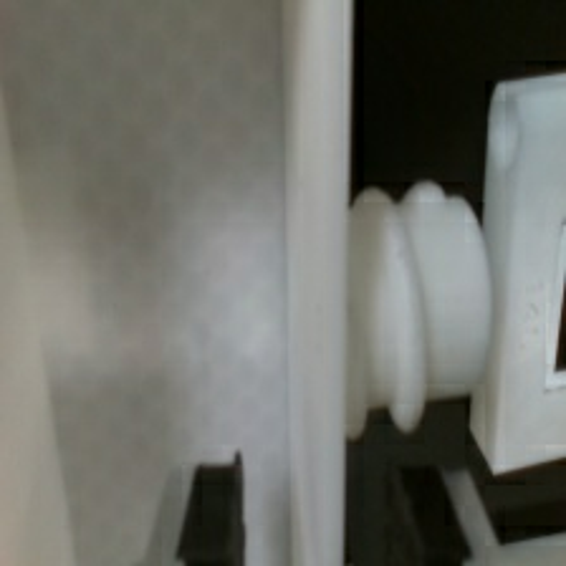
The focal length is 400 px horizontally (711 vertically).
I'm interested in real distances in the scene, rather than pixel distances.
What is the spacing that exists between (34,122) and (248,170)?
0.045 metres

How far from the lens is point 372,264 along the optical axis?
0.062 metres

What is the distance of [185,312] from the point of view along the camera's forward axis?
9.7 centimetres

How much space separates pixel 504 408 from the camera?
3.96 inches

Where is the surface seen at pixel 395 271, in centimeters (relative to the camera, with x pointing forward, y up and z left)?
(6.1, 0.1, -1.7)

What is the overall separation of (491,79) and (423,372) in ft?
0.183

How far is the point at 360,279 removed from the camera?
6.2 centimetres

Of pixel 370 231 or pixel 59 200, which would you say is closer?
pixel 370 231

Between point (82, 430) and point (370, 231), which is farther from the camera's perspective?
point (82, 430)

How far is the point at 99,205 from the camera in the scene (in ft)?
0.294

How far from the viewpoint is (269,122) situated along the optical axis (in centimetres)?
9.0

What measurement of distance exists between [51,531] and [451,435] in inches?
4.27

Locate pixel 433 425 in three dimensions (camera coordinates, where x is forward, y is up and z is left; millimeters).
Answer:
(115, -24, -42)

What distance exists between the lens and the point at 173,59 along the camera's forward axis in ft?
0.279

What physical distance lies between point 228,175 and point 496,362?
2.77 inches

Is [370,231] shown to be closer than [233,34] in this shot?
Yes

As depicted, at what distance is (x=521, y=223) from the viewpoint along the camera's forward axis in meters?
0.091

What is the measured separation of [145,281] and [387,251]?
0.059 m

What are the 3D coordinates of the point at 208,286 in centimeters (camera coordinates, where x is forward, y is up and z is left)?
(9.6, -0.1, 1.9)

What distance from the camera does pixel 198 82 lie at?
8.6 cm

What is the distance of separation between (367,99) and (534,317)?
1.97 inches
